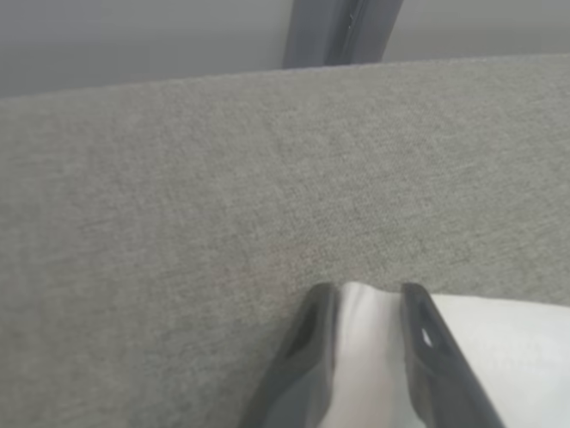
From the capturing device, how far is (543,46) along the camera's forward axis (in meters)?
0.463

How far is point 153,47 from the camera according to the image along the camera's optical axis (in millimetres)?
351

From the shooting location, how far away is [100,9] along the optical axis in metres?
0.309

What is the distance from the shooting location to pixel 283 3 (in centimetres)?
34.3

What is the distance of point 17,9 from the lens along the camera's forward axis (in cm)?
29.4

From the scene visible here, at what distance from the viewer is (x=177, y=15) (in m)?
0.330

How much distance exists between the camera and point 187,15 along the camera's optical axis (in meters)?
0.332

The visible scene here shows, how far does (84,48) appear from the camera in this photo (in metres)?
0.333

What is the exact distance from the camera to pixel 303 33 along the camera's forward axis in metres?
0.376

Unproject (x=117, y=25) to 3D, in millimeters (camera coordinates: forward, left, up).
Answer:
(324, 114, 130)

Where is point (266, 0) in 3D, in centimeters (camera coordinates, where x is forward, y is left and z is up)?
(33.7, 1.3, 16.3)

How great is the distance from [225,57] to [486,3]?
0.837 feet

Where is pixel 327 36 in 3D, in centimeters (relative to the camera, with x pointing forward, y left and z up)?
(38.7, -3.9, 15.9)
